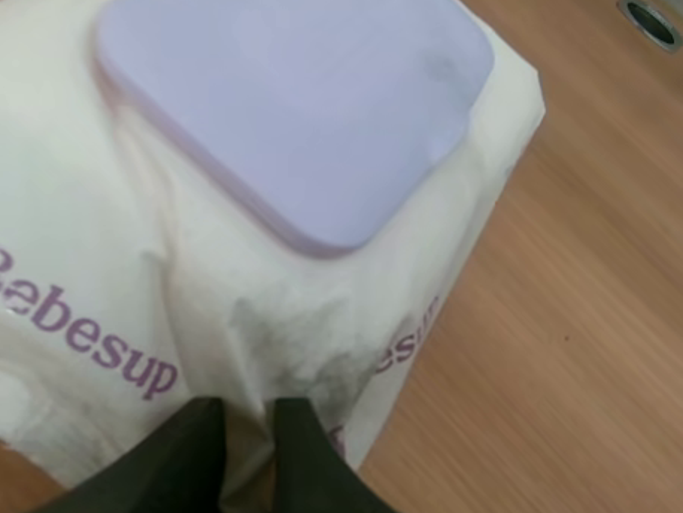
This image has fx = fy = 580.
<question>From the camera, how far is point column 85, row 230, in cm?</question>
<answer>11.5</answer>
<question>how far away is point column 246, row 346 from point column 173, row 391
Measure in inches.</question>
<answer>0.7</answer>
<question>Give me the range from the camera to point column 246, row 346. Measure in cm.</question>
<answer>11.9</answer>
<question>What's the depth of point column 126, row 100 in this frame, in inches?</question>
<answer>4.8</answer>
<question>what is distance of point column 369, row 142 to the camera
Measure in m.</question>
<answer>0.136</answer>
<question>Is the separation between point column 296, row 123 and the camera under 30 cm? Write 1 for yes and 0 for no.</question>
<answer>1</answer>
